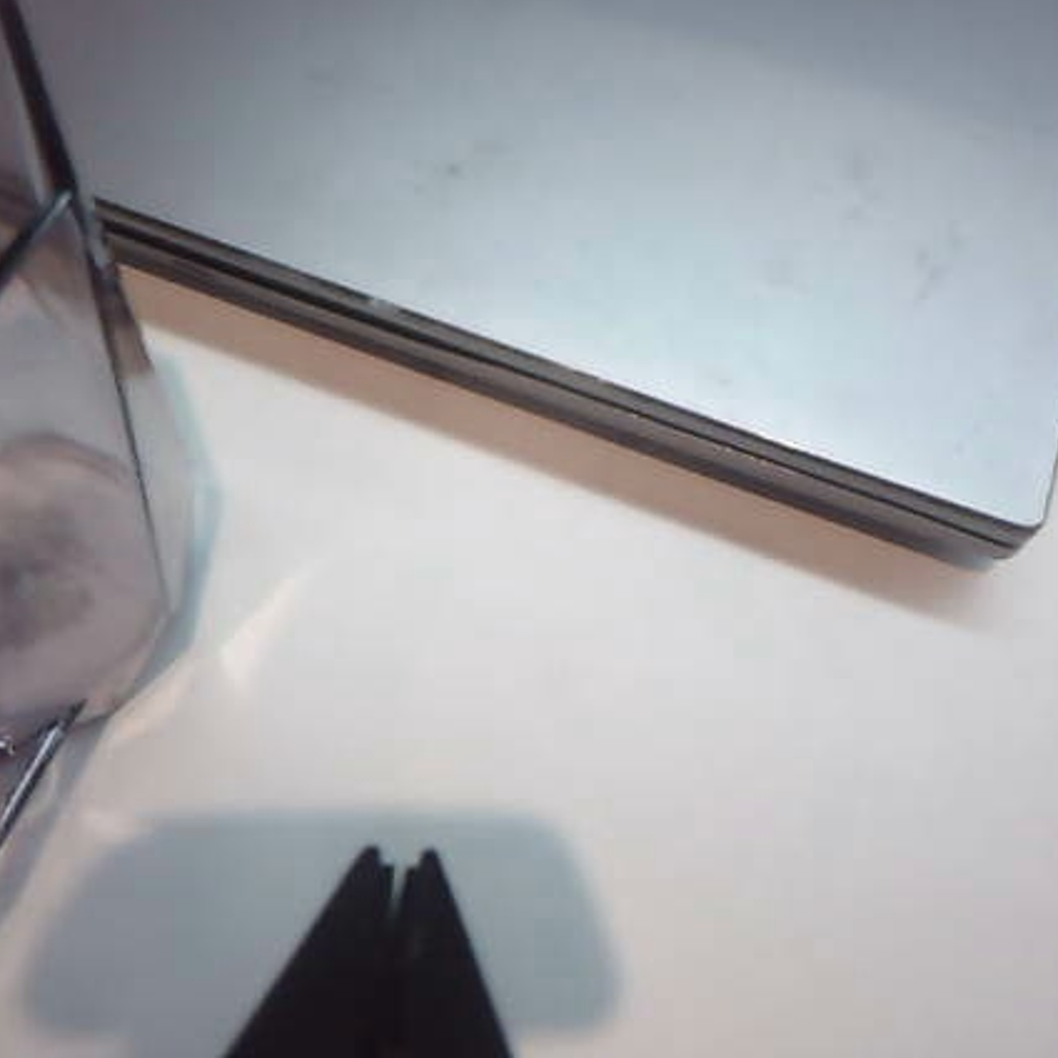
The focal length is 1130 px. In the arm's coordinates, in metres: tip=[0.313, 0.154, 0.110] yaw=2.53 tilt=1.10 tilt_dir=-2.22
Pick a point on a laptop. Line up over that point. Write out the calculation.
Laptop: at (712, 160)
Going straight down, the gripper lands at: (412, 1008)
Error right in the picture ≈ 0.050 m
Error up in the picture ≈ 0.150 m
Picture right, in the arm's axes = (cos(yaw), sin(yaw)) = (cos(2.53), sin(2.53)) = (-0.819, 0.574)
Picture up, in the arm's axes = (-sin(yaw), cos(yaw)) = (-0.574, -0.819)
Move = error right × picture right + error up × picture up = 0.050 × (-0.819, 0.574) + 0.150 × (-0.574, -0.819) = (-0.127, -0.094) m
Target = tip + move = (0.313, 0.154) + (-0.127, -0.094) = (0.186, 0.060) m
Length of the move = √((-0.127)² + (-0.094)²) = 0.158 m
Lined up to begin with (within 0.02 m)? 0.158 ≥ 0.02, so no
